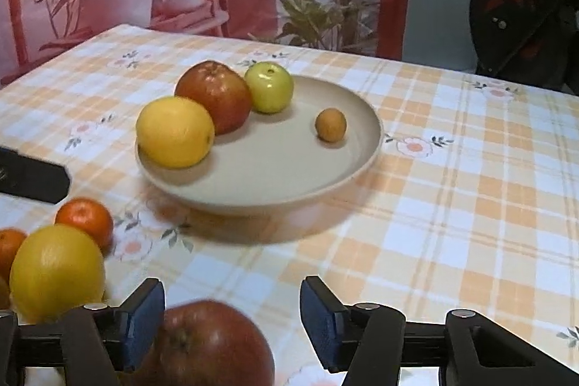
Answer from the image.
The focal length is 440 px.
Give me the depth of the yellow fruit at (175, 132).
The camera is 31.8 centimetres from the yellow fruit at (175, 132).

Tell me how wide the yellow fruit at (175, 132) is.
Best guess: 6.0 centimetres.

Measure the red apple at (211, 85) to the plate at (270, 167), straight line.
Best guess: 8.3 centimetres.

Find the depth of the green apple at (270, 85).
I'd say 37.7 centimetres.

camera to the plate at (270, 167) distance pls
Close to 33.8 centimetres.

